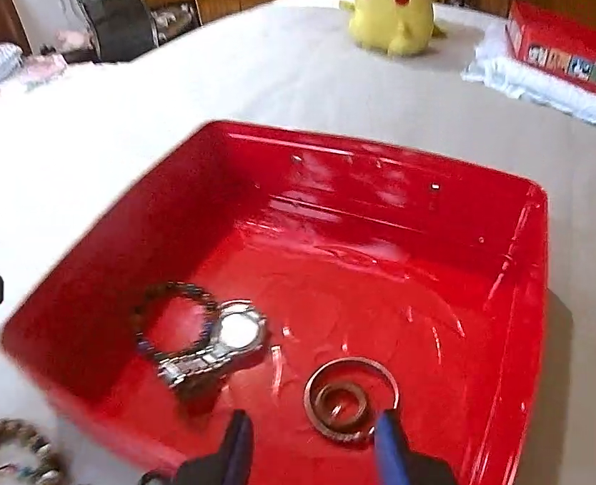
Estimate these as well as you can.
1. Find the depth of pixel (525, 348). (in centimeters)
18.3 cm
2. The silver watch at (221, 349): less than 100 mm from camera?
no
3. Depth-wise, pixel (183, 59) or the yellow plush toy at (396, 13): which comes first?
the yellow plush toy at (396, 13)
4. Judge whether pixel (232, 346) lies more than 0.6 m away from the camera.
no
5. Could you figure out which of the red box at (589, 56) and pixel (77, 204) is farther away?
the red box at (589, 56)
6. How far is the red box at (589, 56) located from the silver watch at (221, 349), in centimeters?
59.8 cm
